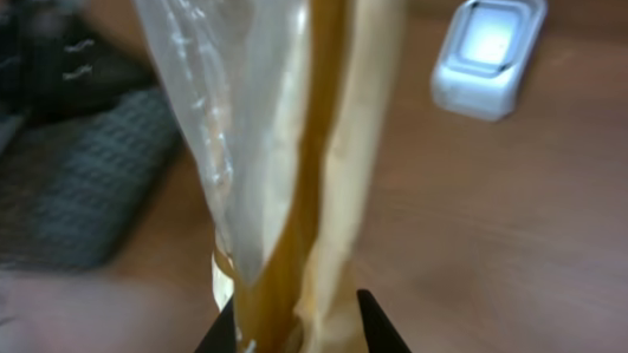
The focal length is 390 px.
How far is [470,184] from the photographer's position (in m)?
0.466

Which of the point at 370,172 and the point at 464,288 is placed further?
the point at 370,172

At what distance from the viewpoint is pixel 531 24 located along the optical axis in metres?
0.418

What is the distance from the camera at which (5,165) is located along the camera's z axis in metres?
0.489

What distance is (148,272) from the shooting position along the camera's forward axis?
64.2 cm

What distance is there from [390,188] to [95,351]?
1.799 feet

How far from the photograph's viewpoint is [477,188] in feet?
1.514

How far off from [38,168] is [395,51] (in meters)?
0.540

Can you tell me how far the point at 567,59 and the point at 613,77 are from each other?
2.14 inches

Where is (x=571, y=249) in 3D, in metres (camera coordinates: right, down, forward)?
(0.268, 0.076, 0.396)

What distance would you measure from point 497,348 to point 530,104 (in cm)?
28.9

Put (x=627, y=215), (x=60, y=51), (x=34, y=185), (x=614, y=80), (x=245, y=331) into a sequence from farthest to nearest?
(x=34, y=185), (x=614, y=80), (x=627, y=215), (x=60, y=51), (x=245, y=331)

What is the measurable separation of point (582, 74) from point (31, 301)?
997 mm

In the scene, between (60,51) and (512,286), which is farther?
(512,286)

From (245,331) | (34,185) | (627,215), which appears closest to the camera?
(245,331)

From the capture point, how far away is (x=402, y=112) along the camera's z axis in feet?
1.790

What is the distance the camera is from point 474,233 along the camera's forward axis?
0.444 metres

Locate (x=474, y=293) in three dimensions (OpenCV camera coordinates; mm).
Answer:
(176, 128, 421)

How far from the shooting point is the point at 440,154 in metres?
0.498

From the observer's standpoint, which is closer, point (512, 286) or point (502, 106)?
point (512, 286)

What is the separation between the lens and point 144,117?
2.011 feet

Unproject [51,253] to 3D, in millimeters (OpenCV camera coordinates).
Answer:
(-402, 118, 586)
